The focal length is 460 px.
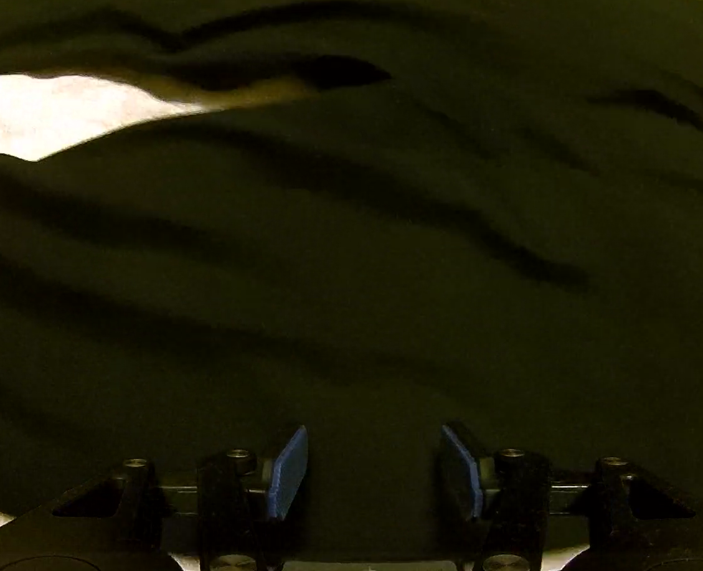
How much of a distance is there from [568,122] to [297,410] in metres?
0.205

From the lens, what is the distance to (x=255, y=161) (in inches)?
8.01

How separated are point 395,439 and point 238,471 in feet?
0.330

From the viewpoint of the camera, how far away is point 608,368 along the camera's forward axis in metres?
0.189

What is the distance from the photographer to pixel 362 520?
6.68 inches

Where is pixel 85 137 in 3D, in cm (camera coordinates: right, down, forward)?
(-14.8, -8.6, 21.8)

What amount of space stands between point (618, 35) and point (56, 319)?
37.5cm

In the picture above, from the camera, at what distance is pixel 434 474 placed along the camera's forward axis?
0.571 feet

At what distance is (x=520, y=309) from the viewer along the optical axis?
0.196 metres

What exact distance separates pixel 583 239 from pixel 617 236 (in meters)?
0.022

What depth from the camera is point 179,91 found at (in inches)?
8.97

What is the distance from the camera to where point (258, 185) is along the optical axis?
0.659 feet

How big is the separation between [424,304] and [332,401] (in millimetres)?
56

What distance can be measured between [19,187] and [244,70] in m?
0.133

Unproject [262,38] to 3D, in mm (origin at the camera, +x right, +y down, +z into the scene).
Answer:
(-48, -135, 222)

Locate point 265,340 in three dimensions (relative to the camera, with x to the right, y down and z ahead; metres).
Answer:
(-0.035, 0.022, 0.185)

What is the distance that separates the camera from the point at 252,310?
18.7 cm

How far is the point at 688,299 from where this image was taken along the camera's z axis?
19.9 centimetres
